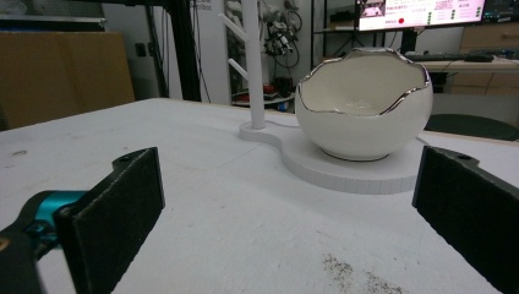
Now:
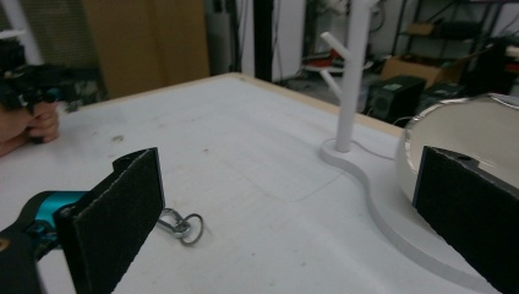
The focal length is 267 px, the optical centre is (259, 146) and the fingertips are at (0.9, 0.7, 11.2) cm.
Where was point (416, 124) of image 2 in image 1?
[308, 80]
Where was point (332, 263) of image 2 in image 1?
[250, 201]
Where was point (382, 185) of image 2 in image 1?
[293, 142]
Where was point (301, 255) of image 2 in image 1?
[220, 201]
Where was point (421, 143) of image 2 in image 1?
[317, 100]
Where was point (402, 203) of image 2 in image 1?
[311, 151]
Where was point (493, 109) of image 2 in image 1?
[361, 61]
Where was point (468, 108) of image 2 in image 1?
[343, 64]
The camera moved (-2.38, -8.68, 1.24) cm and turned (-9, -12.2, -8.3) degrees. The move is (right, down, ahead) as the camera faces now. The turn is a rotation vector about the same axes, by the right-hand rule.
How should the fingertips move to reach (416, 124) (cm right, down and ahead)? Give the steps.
In image 1: (308, 80)
Lens distortion: small
With the camera's turn undone = (308, 80) rotated by (9, 12.2, 8.3) degrees = (388, 40)
Disparity in y = 40 − 124 = -84 px
Pixels from centre = 40 − 146 = -106 px
Depth = (focal length × move down − pixels from centre × move ahead) ÷ disparity = (267 × (-8.68) − (-106) × 1.24) ÷ (-84) = (-2317.56 − (-131.44)) ÷ (-84) = -2186.12 ÷ (-84) = 26.0 cm
Right of the camera ≈ 15.4 cm
Down from the camera ≈ -2.2 cm
Offset = (right, down, depth) − fingertips = (15.4, -2.2, 26.0) − (0.9, 0.7, 11.2) = (14.5, -2.9, 14.8) cm
If I closed now, would that point be between the fingertips? no
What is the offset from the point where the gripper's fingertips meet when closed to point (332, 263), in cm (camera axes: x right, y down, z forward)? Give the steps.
In image 1: (250, 201)
Lens distortion: small
With the camera's turn undone = (250, 201) rotated by (9, 12.2, 8.3) degrees = (302, 161)
Disparity in y = 161 − 263 = -102 px
Pixels from centre = 161 − 146 = 15 px
Depth = (focal length × move down − pixels from centre × move ahead) ÷ disparity = (267 × (-8.68) − 15 × 1.24) ÷ (-102) = (-2317.56 − 18.6) ÷ (-102) = -2336.16 ÷ (-102) = 22.9 cm
Right of the camera = (x − centre x) × depth ÷ focal length = (332 − 259) × 22.9 ÷ 267 = 6.3 cm
Down from the camera = (y − centre y) × depth ÷ focal length = (263 − 146) × 22.9 ÷ 267 = 10.0 cm
Offset = (right, down, depth) − fingertips = (6.3, 10.0, 22.9) − (0.9, 0.7, 11.2) = (5.4, 9.3, 11.7) cm
If I closed now, would that point be between the fingertips? no
